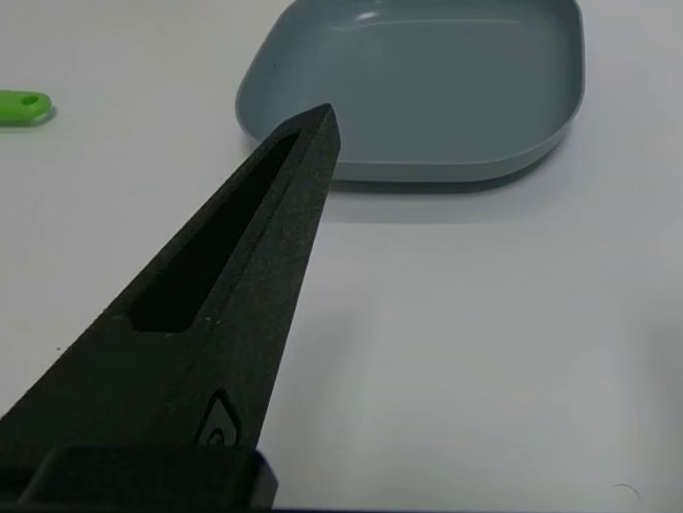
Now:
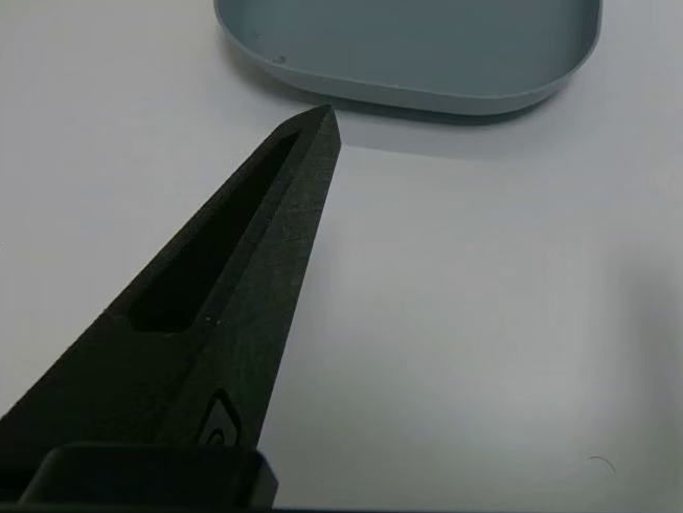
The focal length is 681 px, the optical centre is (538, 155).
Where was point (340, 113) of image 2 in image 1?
[355, 195]
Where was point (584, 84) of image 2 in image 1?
[578, 140]
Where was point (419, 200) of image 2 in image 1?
[433, 265]
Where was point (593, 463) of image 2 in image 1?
[616, 492]
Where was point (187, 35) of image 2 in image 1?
[214, 144]
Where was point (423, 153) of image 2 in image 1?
[433, 222]
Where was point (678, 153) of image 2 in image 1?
[672, 192]
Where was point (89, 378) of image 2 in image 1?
on the gripper
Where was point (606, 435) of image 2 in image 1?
[626, 463]
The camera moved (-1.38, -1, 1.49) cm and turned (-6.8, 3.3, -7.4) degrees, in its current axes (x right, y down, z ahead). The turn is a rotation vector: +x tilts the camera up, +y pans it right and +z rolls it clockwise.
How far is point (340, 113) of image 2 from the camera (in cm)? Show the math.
Same point in image 1: (355, 195)
Lens distortion: small
With the camera's turn undone = (355, 195) rotated by (6.8, -3.3, 7.4) degrees = (313, 87)
Disparity in x = 313 − 340 = -27 px
Pixels from centre = 313 − 538 = -225 px
Depth = (focal length × move right − pixels from centre × move ahead) / disparity = (681 × (-1.38) − (-225) × 1.49) / (-27) = (-939.78 − (-335.25)) / (-27) = -604.53 / (-27) = 22.4 cm
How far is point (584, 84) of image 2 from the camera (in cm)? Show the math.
Same point in image 1: (578, 140)
Lens distortion: small
With the camera's turn undone = (578, 140) rotated by (6.8, -3.3, 7.4) degrees = (546, 62)
Disparity in x = 546 − 584 = -38 px
Pixels from centre = 546 − 538 = 8 px
Depth = (focal length × move right − pixels from centre × move ahead) / disparity = (681 × (-1.38) − 8 × 1.49) / (-38) = (-939.78 − 11.92) / (-38) = -951.7 / (-38) = 25.0 cm
